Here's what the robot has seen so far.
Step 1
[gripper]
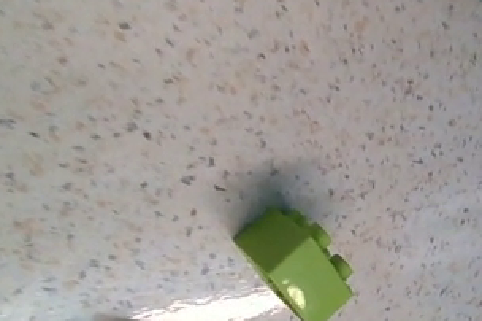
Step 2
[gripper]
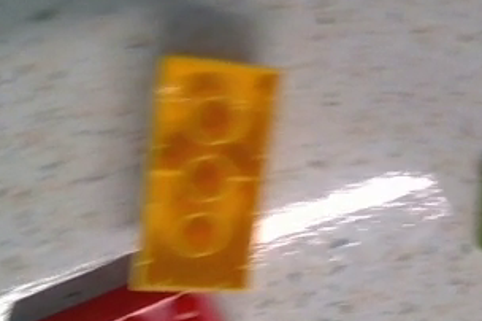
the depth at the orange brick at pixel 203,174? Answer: 16.4 cm
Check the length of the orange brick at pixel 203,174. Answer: 6.4 cm
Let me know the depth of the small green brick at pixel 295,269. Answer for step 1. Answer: 20.3 cm
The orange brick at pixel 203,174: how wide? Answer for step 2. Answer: 3.1 cm
